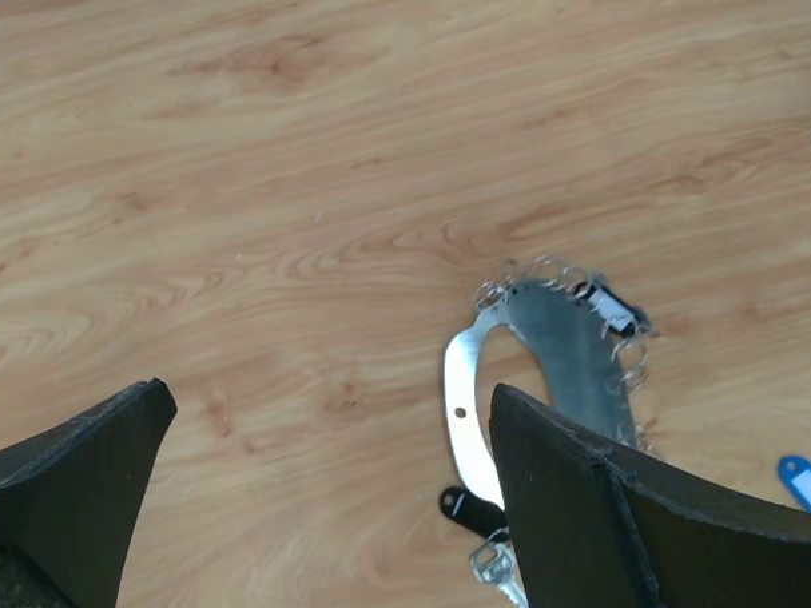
- finger-to-silver key at 493,560 gap: 26 cm.
- fingertip plane to the blue-tagged key at 799,475: 7 cm.
